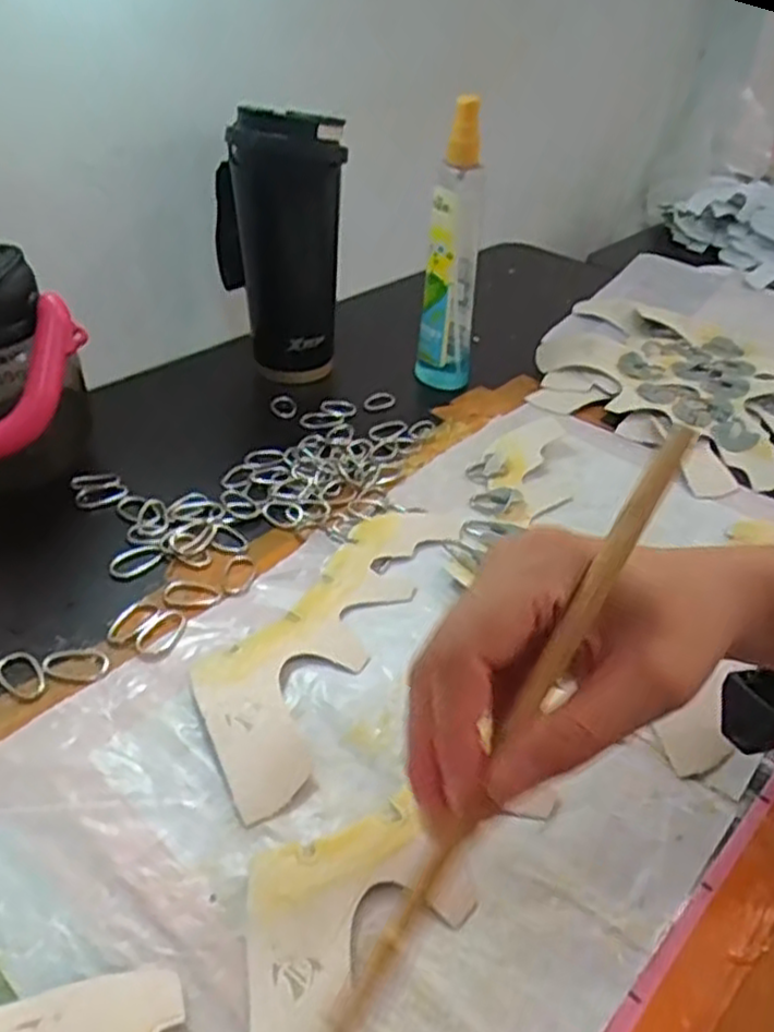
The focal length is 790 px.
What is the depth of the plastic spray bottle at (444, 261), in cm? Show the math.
Opposite edges: (464, 95), (440, 391)
Physical size: about 22.9 cm
Size in the image = sqrt((464 - 440)^2 + (391 - 95)^2) = 297 px
Distance from the camera = focal length * physical size / size in the image = 790 * 22.9 / 297 = 60.9 cm
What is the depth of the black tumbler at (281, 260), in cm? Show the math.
Opposite edges: (284, 111), (266, 377)
Physical size: about 20.9 cm
Size in the image = sqrt((284 - 266)^2 + (377 - 111)^2) = 267 px
Distance from the camera = focal length * physical size / size in the image = 790 * 20.9 / 267 = 61.8 cm
